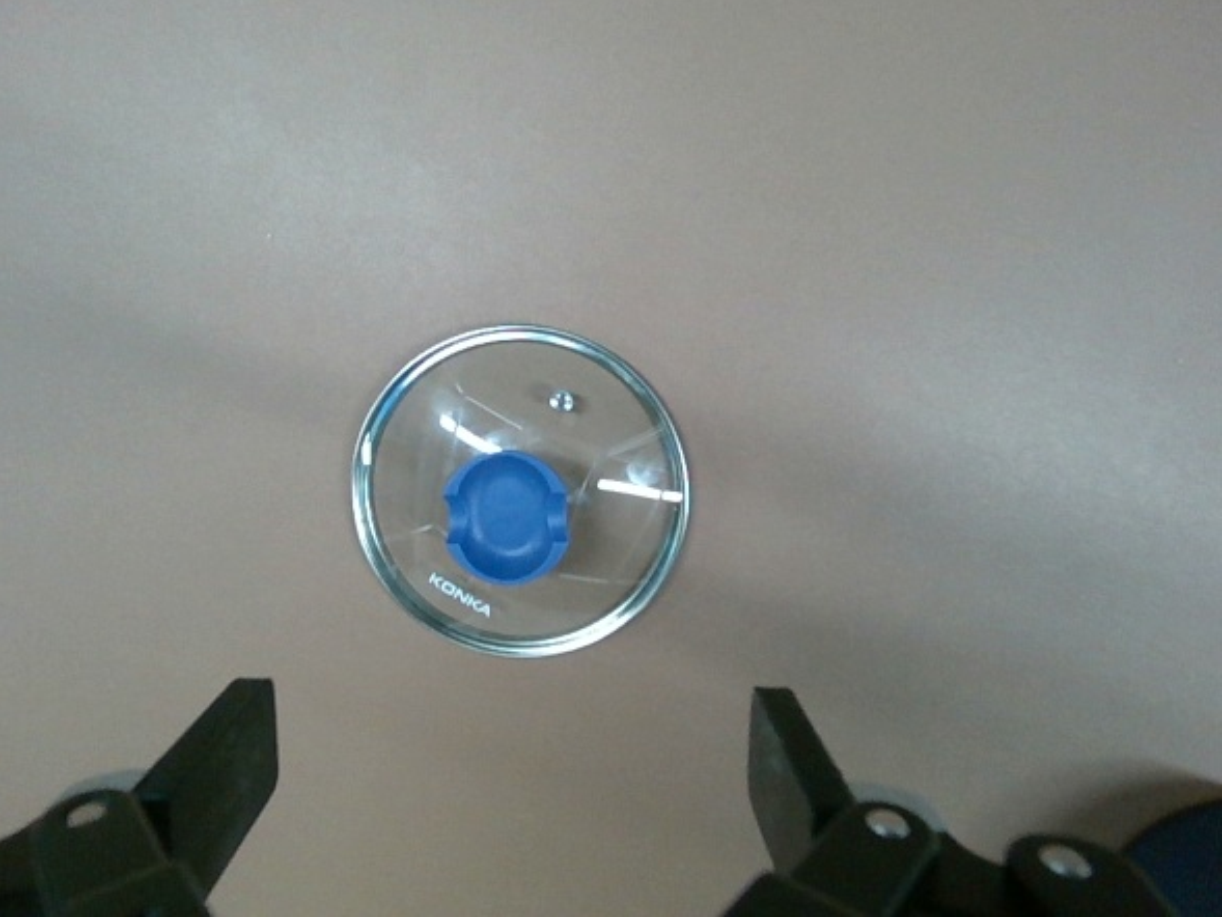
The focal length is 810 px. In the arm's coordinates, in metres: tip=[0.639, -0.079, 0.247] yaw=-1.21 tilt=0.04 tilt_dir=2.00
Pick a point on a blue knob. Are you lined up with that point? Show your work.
Blue knob: pixel (505, 496)
Going straight down, the gripper lands at: (560, 527)
Offset right in the picture ≈ -0.025 m
Offset up in the picture ≈ 0.014 m
Picture right, in the arm's axes = (cos(yaw), sin(yaw)) = (cos(-1.21), sin(-1.21)) = (0.353, -0.936)
Picture up, in the arm's axes = (-sin(yaw), cos(yaw)) = (0.936, 0.353)
Move = offset right × picture right + offset up × picture up = -0.025 × (0.353, -0.936) + 0.014 × (0.936, 0.353) = (0.004, 0.028) m
New position = tip + move = (0.639, -0.079) + (0.004, 0.028) = (0.643, -0.051) m
Length of the move = √(0.004² + 0.028²) = 0.028 m
Lined up (within 0.02 m)? 0.028 ≥ 0.02, so no
